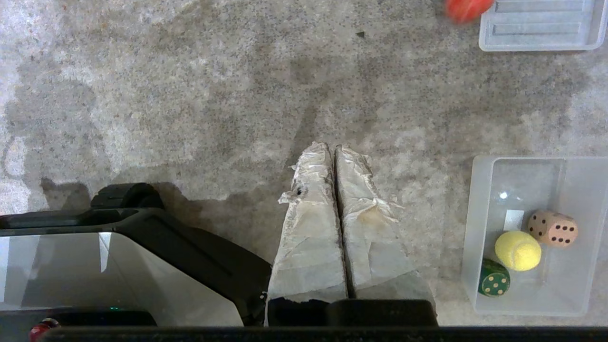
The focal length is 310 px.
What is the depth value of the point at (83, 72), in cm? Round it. 55 centimeters
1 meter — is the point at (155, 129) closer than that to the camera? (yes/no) Yes
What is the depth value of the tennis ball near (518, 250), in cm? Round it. 51 centimeters
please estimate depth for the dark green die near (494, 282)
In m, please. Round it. 0.53 meters
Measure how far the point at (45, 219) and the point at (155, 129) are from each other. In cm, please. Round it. 24 centimeters
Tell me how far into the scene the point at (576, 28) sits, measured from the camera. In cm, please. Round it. 48 centimeters
